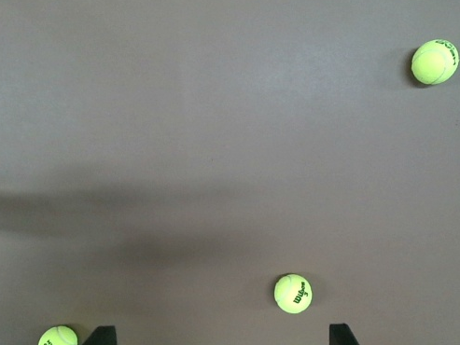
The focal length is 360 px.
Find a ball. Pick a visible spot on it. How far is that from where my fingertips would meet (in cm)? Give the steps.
Where the fingertips would meet: pixel (223, 329), depth ≈ 16.4 cm
Ball: pixel (435, 62), depth ≈ 54.6 cm
Ahead = object depth - fingertip depth = 54.6 - 16.4 = 38.2 cm
Right of the fingertips ≈ 29.7 cm
Down from the fingertips ≈ -26.8 cm
Distance = sqrt(ahead^2 + right^2 + down^2) = sqrt(38.2^2 + 29.7^2 + (-26.8)^2) = 55.3 cm
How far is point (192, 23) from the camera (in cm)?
59.7
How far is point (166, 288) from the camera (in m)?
0.697
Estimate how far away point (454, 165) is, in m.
0.635
